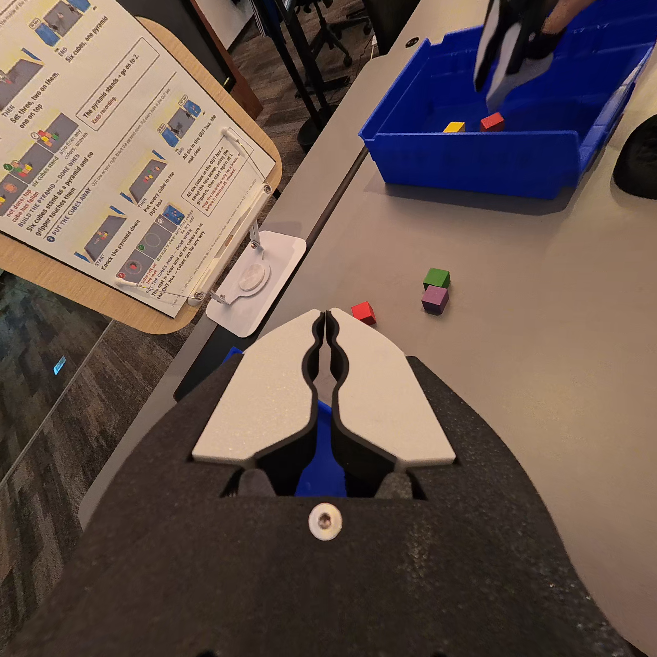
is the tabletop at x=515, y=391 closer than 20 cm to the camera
Nope.

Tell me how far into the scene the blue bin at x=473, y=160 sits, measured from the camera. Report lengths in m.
About 0.364 m.

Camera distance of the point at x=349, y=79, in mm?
About 2135 mm.

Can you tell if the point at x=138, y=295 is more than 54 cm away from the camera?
Nope.

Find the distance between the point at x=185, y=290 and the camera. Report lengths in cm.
About 38.2 cm.

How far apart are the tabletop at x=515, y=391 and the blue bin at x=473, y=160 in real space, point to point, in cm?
About 29.8 cm.

